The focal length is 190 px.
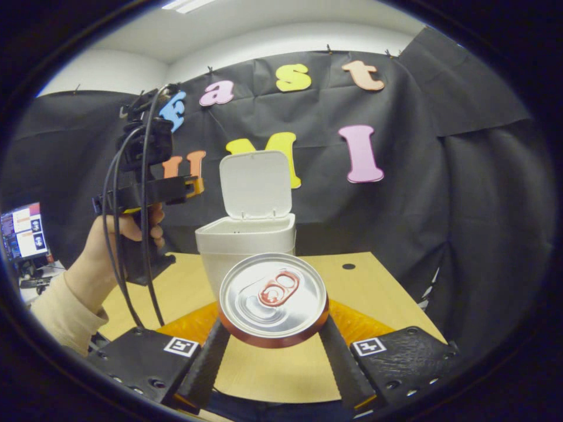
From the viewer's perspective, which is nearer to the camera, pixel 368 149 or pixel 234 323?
pixel 234 323

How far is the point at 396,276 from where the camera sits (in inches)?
29.44

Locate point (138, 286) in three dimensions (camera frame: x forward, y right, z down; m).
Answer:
(0.470, -0.512, 0.303)

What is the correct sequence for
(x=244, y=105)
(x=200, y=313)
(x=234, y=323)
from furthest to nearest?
(x=244, y=105), (x=200, y=313), (x=234, y=323)

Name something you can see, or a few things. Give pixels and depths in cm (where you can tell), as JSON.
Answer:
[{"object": "pop can", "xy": [272, 299], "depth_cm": 9.4}, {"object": "monitor", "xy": [23, 230]}, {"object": "wooden desk", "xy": [368, 281], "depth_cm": 50.4}, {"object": "open bin", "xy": [246, 237], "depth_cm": 29.8}]

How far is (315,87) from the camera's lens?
731 millimetres

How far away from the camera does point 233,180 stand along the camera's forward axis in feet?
1.578

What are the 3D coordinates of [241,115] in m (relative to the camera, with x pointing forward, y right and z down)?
(0.825, -0.200, -0.555)

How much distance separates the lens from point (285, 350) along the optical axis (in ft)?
0.866

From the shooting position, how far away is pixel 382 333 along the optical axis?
6.9 centimetres

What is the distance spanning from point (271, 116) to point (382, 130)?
51.8 centimetres

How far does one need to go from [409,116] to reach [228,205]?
0.916 metres

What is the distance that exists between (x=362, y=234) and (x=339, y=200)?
0.197m

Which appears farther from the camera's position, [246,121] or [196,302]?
[246,121]

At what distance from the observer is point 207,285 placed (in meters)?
0.548

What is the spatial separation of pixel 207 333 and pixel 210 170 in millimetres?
922

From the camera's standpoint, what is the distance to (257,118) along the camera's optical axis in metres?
0.812

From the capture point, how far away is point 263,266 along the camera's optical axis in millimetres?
112
